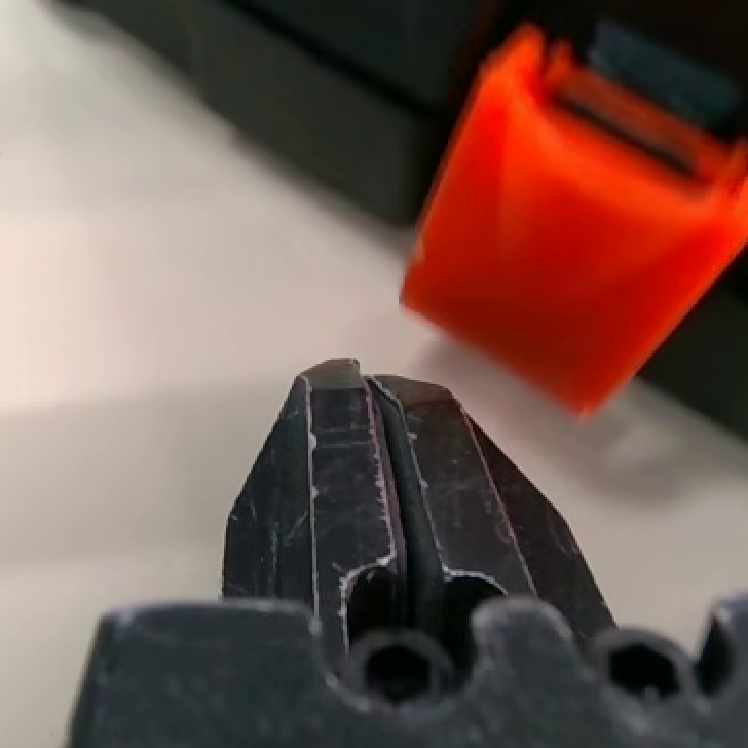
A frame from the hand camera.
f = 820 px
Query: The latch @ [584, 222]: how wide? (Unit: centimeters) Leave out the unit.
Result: 2.9
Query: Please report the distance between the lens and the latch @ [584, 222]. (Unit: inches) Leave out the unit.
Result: 3.1
